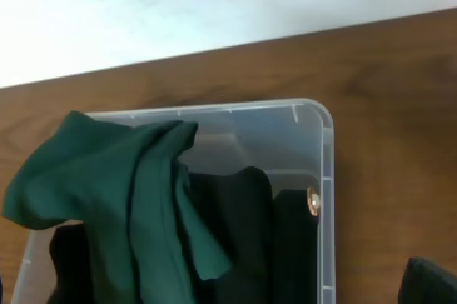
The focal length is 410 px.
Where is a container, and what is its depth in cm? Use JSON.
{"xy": [271, 135], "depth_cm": 39.6}
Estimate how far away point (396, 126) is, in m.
0.446
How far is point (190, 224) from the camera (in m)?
0.307
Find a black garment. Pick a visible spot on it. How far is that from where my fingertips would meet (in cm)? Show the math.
Where the fingertips would meet: at (198, 288), depth ~ 9.5 cm
Black garment: at (293, 260), depth ~ 31.4 cm
Ahead = object depth - fingertip depth = 31.4 - 9.5 = 21.9 cm
Right of the fingertips ~ 7.3 cm
Down from the fingertips ~ 5.9 cm
Distance = sqrt(ahead**2 + right**2 + down**2) = sqrt(21.9**2 + 7.3**2 + 5.9**2) = 23.8 cm
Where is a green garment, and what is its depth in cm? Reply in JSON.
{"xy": [104, 177], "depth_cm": 34.6}
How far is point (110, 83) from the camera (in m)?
0.619
